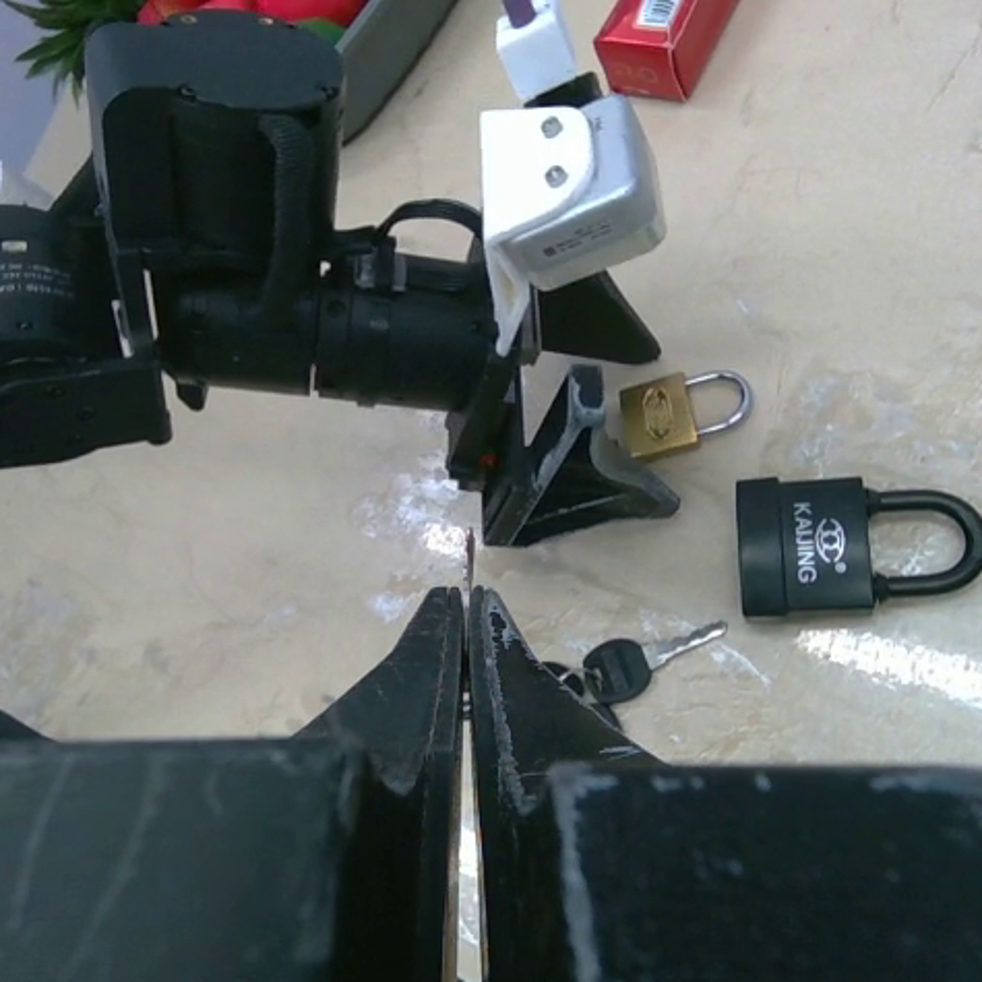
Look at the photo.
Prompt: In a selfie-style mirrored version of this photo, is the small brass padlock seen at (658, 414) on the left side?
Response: Yes

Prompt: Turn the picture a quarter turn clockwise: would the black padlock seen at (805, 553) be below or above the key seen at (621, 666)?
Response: Below

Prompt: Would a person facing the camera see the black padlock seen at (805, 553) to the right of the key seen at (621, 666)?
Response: No

